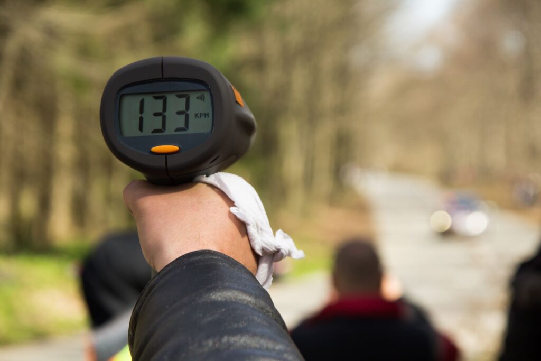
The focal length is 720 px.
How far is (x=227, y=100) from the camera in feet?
3.83

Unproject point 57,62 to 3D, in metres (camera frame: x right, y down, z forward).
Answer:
(-3.35, -1.86, 11.36)

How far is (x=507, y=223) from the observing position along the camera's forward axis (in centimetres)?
3416

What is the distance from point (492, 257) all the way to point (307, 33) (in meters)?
9.47

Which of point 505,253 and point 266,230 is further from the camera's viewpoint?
point 505,253

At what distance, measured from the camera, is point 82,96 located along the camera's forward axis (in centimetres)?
1291

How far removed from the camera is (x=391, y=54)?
33.6 meters

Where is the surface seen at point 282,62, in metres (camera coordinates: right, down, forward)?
(0.41, -3.92, 24.00)

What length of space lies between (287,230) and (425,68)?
2974 cm

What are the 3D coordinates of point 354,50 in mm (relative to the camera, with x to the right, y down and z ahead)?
(3762, -5838, 32406)

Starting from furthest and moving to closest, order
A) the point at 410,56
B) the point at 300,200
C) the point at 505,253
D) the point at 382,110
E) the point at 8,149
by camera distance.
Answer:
1. the point at 382,110
2. the point at 410,56
3. the point at 300,200
4. the point at 505,253
5. the point at 8,149

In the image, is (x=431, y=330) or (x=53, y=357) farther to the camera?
(x=53, y=357)

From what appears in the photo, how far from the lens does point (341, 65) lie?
3141cm

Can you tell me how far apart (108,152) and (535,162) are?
35006 mm

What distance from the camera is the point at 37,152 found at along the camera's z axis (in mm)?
16734

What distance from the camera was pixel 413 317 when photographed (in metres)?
3.59

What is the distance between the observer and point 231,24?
538 inches

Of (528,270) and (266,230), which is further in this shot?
(528,270)

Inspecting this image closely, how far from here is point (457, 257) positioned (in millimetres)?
21656

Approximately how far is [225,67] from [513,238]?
53.8ft

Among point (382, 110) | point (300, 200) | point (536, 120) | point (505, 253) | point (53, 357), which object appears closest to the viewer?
point (53, 357)

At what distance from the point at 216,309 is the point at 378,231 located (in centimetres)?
2979

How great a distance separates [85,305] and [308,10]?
21115 millimetres
